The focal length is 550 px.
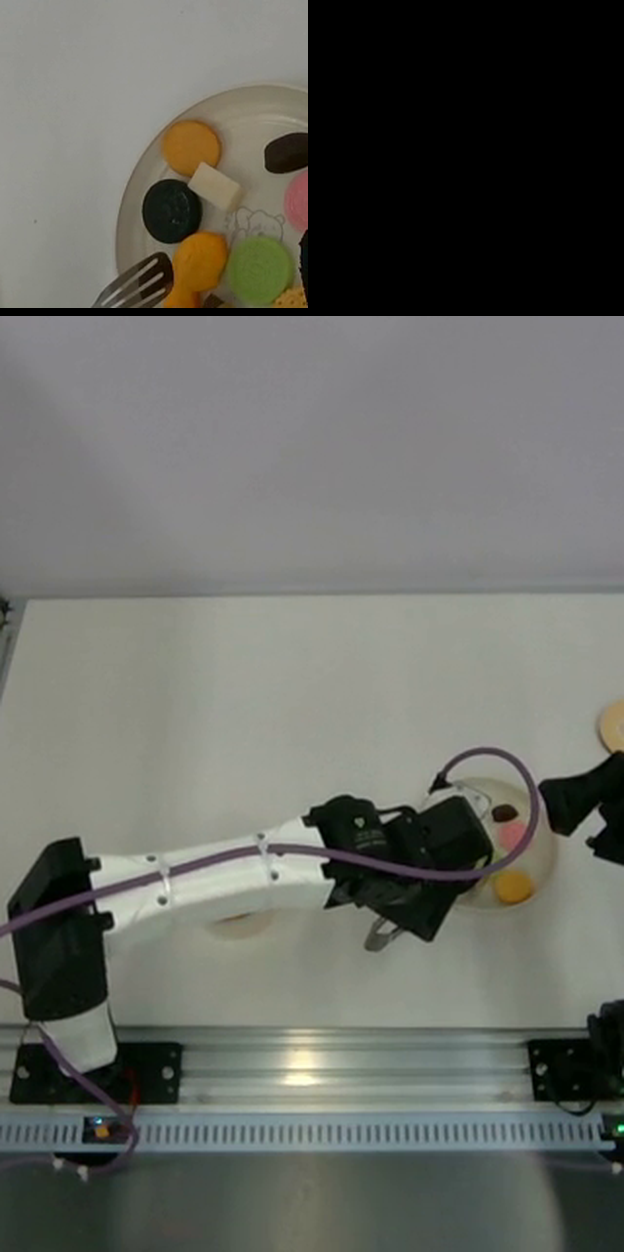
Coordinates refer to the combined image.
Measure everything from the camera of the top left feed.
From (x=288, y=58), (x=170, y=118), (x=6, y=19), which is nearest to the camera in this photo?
(x=288, y=58)

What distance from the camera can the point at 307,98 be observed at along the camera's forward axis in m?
0.35

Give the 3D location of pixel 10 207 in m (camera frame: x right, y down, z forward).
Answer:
(-0.133, 0.050, 0.508)

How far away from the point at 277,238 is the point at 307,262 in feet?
0.71

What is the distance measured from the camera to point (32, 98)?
1.752 feet

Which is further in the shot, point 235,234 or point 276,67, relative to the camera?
point 276,67

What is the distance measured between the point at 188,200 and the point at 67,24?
0.810ft

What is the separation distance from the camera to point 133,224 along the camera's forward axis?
40.9cm

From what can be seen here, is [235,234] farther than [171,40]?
No

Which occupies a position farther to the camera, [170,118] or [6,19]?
[6,19]

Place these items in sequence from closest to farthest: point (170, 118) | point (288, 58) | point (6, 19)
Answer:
1. point (288, 58)
2. point (170, 118)
3. point (6, 19)

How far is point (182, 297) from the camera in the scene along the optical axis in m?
0.37

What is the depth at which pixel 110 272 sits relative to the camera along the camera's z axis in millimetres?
426

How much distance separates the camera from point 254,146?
0.38m

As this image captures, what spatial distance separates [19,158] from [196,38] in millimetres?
205

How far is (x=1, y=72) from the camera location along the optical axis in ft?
1.88

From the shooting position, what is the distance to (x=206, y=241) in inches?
14.32

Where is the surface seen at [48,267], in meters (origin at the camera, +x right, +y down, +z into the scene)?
(-0.090, 0.097, 0.463)

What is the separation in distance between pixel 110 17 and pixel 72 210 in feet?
0.59

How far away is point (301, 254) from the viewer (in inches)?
5.90

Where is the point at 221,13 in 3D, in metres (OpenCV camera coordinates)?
(0.054, -0.111, 0.436)

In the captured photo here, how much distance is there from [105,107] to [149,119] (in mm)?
51

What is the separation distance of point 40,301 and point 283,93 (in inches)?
10.30
